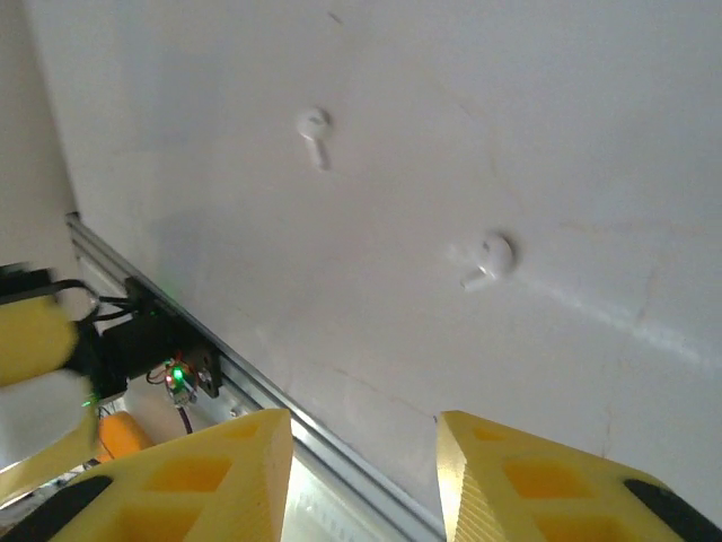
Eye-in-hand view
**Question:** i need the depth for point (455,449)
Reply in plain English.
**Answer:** It's roughly 79 millimetres from the lens.

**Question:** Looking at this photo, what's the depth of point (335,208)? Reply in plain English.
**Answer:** 260 millimetres or so.

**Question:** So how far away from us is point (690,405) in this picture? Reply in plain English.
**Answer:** Estimated at 164 millimetres.

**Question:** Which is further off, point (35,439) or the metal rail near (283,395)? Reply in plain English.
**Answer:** The metal rail near (283,395) is further.

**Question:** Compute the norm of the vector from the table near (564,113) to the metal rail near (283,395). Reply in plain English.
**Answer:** It comes to 313 millimetres.

